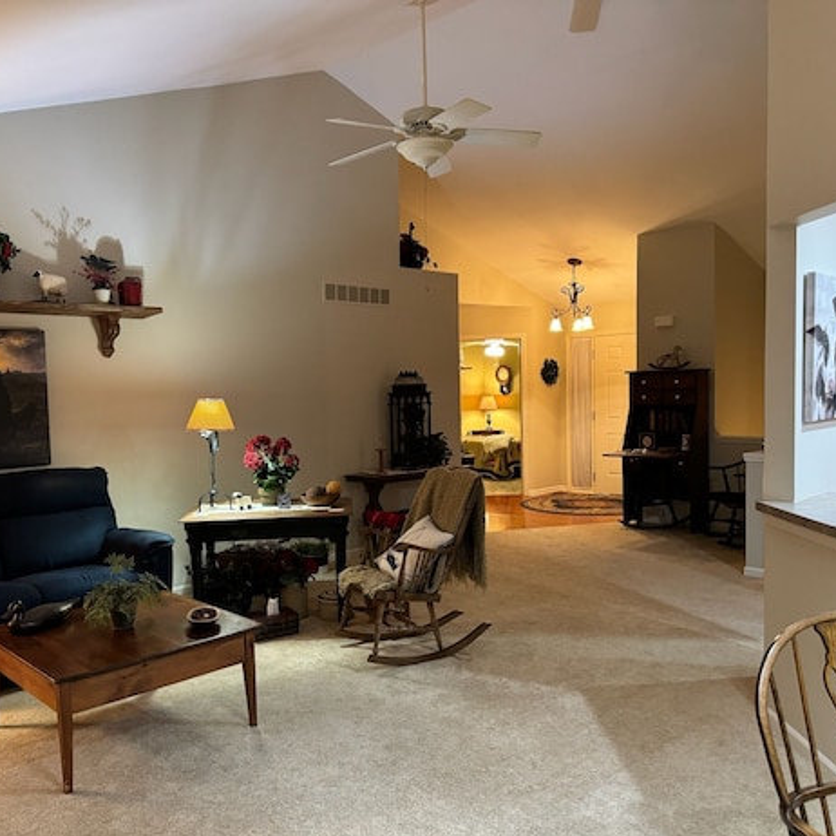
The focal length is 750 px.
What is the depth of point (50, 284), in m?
4.672
